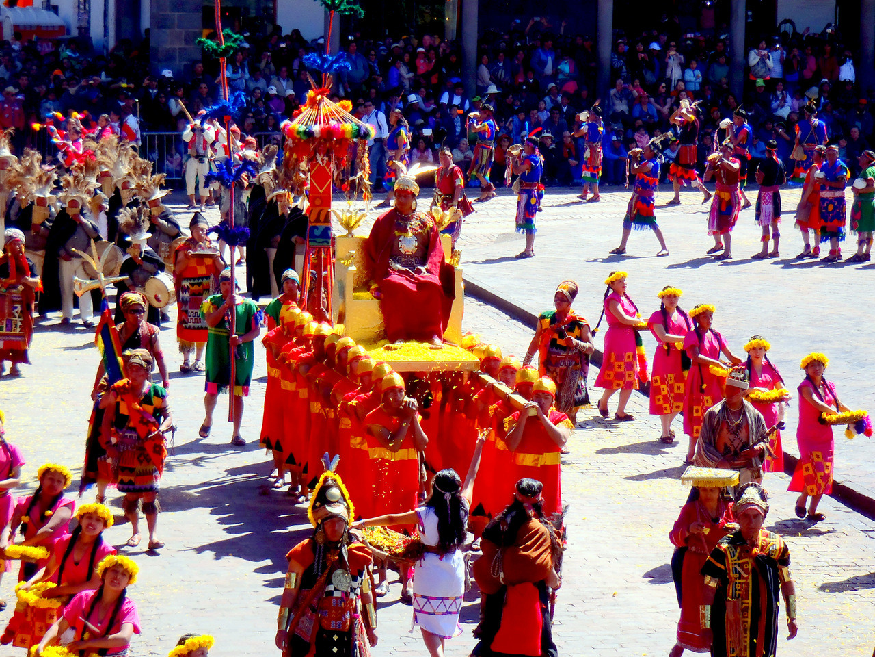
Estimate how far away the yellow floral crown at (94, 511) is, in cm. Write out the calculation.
Opposite edges: (74, 513), (113, 518)
Physical span ≈ 26.9 cm
Span in the image = √((113 − 74)² + (518 − 513)²) = 39 px
Focal length ≈ 3520 px
Distance = focal length × physical span / span in the image = 3520 × 26.9 / 39 = 2427.9 cm
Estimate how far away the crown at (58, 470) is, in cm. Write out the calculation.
Opposite edges: (37, 469), (71, 480)
Physical span ≈ 25.2 cm
Span in the image = √((71 − 37)² + (480 − 469)²) = 36 px
Distance = focal length × physical span / span in the image = 3520 × 25.2 / 36 = 2464.0 cm
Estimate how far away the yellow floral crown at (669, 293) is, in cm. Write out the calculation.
Opposite edges: (657, 293), (682, 292)
Physical span ≈ 25.4 cm
Span in the image = √((682 − 657)² + (293 − 292)²) = 25 px
Distance = focal length × physical span / span in the image = 3520 × 25.4 / 25 = 3576.3 cm
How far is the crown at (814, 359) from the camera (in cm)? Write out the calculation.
Opposite edges: (800, 361), (829, 360)
Physical span ≈ 25.8 cm
Span in the image = √((829 − 800)² + (361 − 360)²) = 29 px
Distance = focal length × physical span / span in the image = 3520 × 25.8 / 29 = 3131.6 cm
